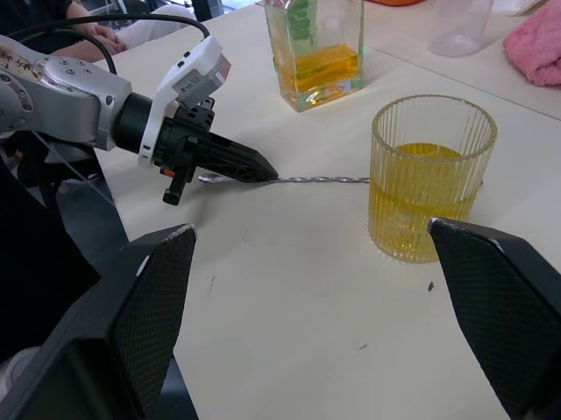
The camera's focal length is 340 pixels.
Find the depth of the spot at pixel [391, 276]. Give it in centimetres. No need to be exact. 24 centimetres
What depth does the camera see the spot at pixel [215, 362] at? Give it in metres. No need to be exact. 0.22 metres
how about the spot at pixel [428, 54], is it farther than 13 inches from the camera yes
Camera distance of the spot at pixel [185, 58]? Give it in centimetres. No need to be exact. 25 centimetres
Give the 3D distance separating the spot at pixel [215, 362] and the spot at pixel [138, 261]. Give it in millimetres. 172 millimetres
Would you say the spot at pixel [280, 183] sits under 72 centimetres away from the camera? yes
